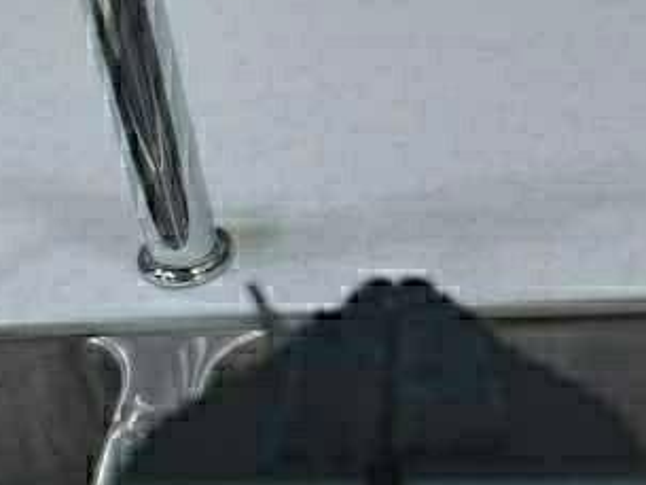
### Guess how far the spot at column 208, row 333 is from the lens. (Unit: m) Answer in JSON.
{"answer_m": 0.704}

### In this picture, how far from the camera is the spot at column 329, row 66? (Unit: m) Answer in JSON.
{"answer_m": 0.890}

### Looking at this photo, what's the depth of the spot at column 130, row 56? (Unit: m) Answer in JSON.
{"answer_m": 0.656}

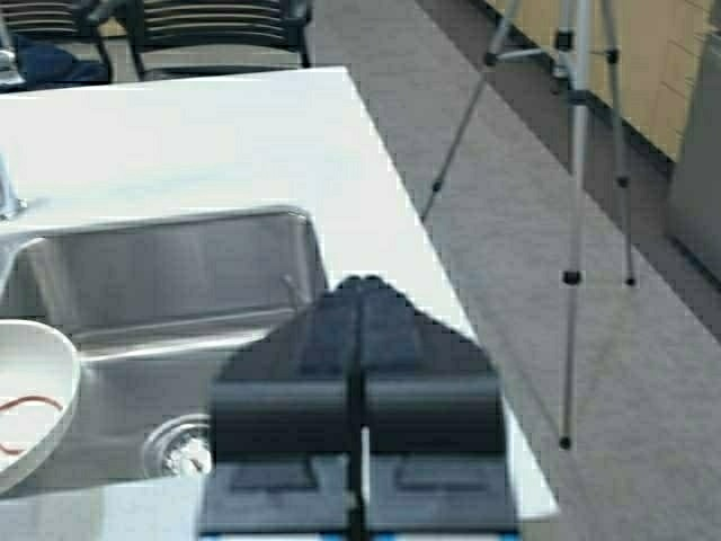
### Guess how far the spot at column 638, row 461 is from the lens. (Unit: m) Answer in JSON.
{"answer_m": 1.501}

### In this picture, how far from the camera is the spot at column 347, row 192? (Unit: m) Answer in JSON.
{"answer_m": 0.898}

### Looking at this photo, what's the depth of the spot at column 546, row 254? (Unit: m) Answer in JSON.
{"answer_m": 2.122}

